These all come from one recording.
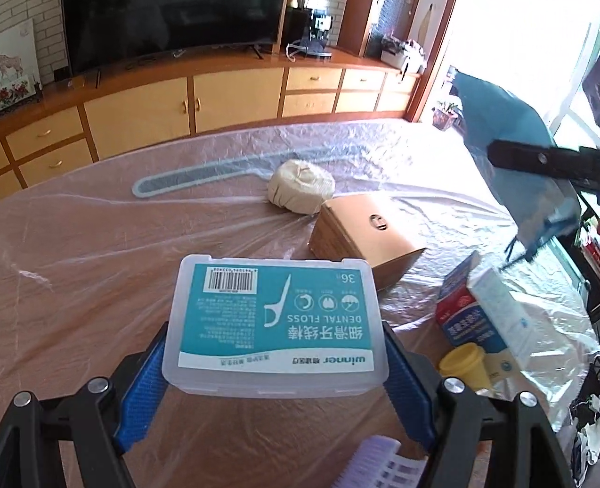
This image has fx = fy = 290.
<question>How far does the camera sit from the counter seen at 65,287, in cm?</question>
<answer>15.7</answer>
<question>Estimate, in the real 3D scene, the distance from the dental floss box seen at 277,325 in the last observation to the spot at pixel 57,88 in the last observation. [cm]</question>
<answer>182.3</answer>
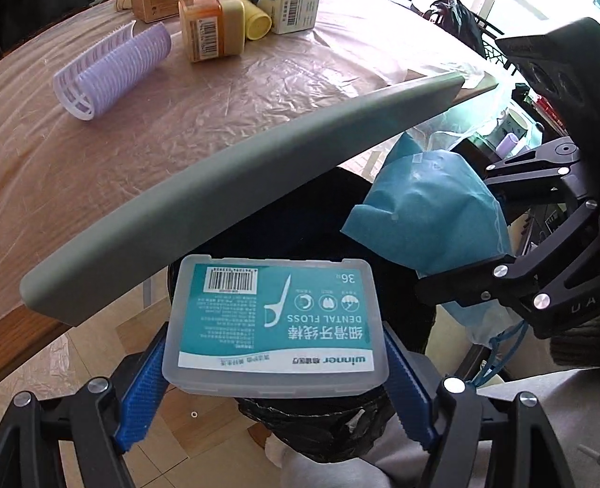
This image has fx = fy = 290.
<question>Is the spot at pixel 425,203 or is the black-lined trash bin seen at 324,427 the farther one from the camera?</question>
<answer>black-lined trash bin seen at 324,427</answer>
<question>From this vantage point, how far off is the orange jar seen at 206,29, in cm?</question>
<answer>13.0</answer>
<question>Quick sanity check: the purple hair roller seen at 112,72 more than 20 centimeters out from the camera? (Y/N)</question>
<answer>N</answer>
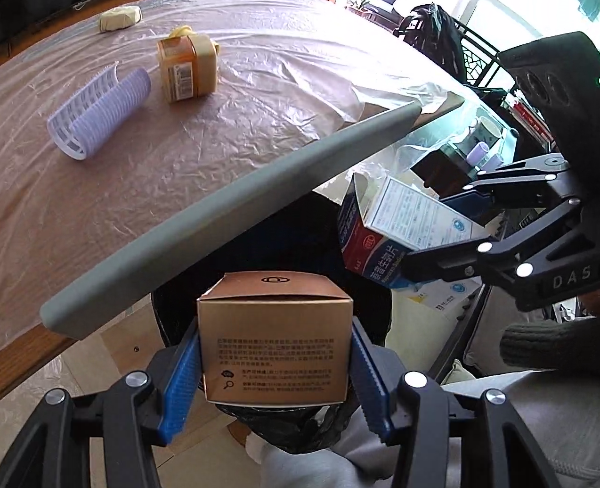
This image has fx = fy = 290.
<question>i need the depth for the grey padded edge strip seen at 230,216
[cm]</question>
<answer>13.5</answer>
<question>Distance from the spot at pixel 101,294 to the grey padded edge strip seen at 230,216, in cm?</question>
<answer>7.1</answer>
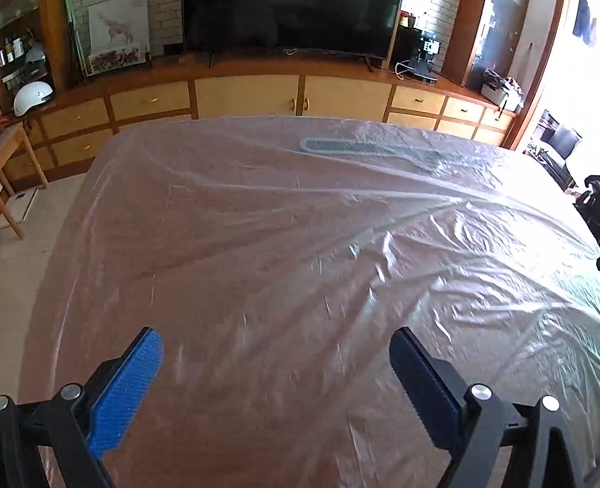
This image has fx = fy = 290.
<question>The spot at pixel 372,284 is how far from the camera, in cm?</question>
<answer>17.8</answer>
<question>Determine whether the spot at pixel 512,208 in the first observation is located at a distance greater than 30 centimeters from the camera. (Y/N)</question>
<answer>N</answer>
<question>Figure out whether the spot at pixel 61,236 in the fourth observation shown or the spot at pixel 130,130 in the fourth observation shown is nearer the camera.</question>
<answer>spot at pixel 61,236 in the fourth observation shown</answer>
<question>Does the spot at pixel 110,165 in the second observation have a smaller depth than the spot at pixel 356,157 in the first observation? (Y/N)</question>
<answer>Y</answer>
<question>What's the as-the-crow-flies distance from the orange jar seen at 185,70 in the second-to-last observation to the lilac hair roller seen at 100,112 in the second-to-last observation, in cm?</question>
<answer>6.1</answer>
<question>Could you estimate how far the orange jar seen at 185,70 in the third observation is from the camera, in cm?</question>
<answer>15.4</answer>
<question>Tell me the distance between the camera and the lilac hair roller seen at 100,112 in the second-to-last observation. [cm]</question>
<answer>12.9</answer>
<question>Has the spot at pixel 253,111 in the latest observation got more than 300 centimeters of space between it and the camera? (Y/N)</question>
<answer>N</answer>
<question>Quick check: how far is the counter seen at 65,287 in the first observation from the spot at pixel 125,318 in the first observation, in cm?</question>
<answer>6.0</answer>
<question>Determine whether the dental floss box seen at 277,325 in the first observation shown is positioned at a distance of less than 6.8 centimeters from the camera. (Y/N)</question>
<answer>N</answer>
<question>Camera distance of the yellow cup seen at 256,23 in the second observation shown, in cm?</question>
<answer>16.3</answer>
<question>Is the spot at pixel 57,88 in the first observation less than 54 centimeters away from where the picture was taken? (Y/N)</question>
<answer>N</answer>
